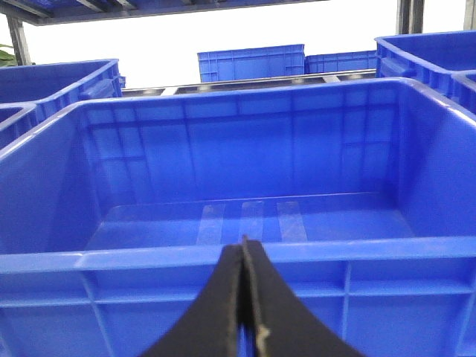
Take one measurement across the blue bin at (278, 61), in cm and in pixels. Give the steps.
True span ~ 42.6 cm
Opposite edges: (199, 67), (303, 59)
Span in the image = sqrt((303 - 199)**2 + (67 - 59)**2) = 104 px
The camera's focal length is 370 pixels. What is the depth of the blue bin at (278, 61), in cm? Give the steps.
Distance from the camera = focal length * true span / span in the image = 370 * 42.6 / 104 = 151.6 cm
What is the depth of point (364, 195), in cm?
51.9
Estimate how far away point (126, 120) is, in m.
0.485
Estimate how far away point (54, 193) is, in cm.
40.5
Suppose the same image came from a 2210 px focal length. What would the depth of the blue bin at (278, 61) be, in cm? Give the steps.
Distance from the camera = focal length * true span / span in the image = 2210 * 42.6 / 104 = 905.2 cm
